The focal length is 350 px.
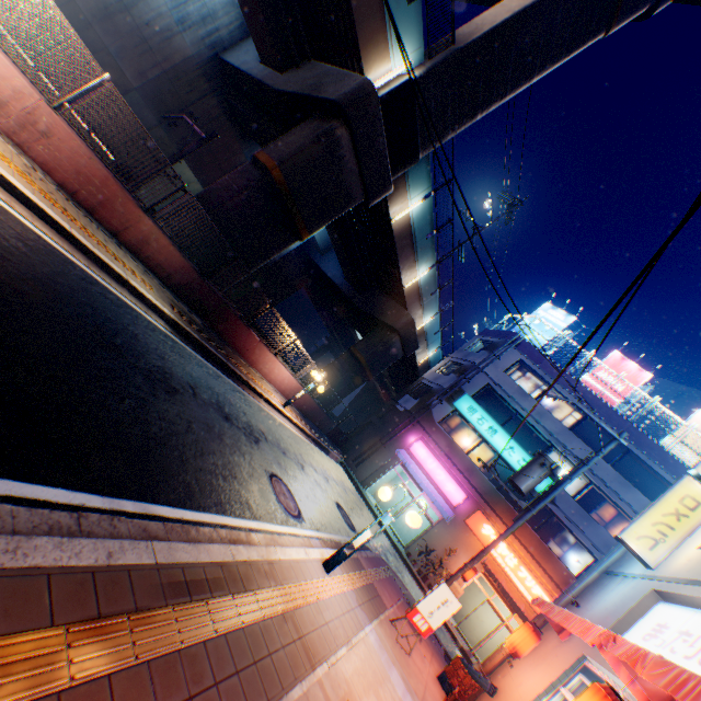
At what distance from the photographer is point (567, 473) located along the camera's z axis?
42.4 feet

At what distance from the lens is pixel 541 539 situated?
19.9m

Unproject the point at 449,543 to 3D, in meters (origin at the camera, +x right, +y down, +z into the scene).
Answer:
(5.93, 11.57, 20.98)

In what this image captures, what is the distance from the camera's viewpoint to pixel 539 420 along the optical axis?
22875 millimetres

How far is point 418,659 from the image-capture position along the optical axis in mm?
8820

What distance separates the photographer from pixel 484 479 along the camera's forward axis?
22.0m

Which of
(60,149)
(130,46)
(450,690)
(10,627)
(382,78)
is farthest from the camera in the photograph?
(130,46)

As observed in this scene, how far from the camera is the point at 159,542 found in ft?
11.2

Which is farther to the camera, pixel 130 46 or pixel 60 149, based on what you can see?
pixel 130 46

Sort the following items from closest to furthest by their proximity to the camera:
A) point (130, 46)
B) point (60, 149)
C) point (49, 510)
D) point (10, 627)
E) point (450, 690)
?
point (10, 627) < point (49, 510) < point (60, 149) < point (450, 690) < point (130, 46)

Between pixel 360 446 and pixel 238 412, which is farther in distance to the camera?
pixel 360 446

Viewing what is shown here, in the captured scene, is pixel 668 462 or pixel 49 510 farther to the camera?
pixel 668 462

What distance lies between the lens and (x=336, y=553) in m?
7.10

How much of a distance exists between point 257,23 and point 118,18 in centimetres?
608

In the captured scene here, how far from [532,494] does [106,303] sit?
1413 centimetres

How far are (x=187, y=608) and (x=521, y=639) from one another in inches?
373

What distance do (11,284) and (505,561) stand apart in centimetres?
2383

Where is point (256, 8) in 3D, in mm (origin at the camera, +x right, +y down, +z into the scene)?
(-3244, -11856, 12141)

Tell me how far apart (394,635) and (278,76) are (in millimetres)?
18599

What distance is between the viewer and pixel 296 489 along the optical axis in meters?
9.78

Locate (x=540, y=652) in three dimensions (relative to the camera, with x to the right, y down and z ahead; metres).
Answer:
(4.97, 7.89, 9.16)

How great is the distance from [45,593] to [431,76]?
52.7 ft

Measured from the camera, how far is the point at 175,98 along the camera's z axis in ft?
54.2
